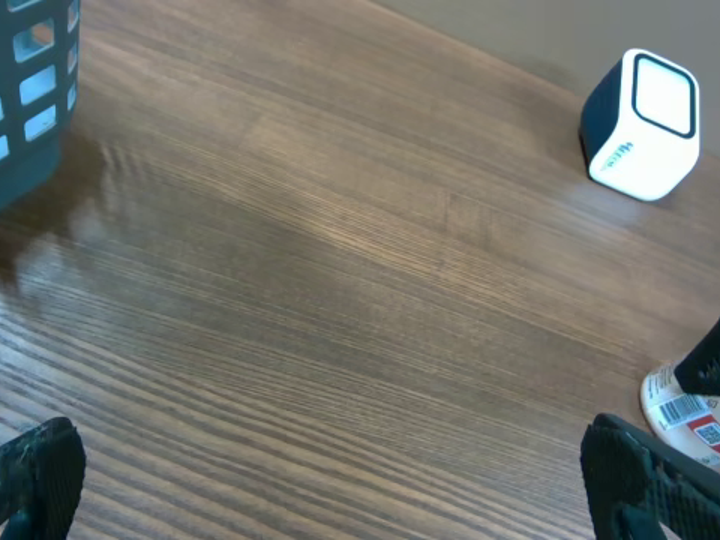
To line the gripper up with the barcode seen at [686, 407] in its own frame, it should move 8.4 inches right and 5.2 inches down.
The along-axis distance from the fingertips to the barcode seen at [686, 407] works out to 6.2 inches.
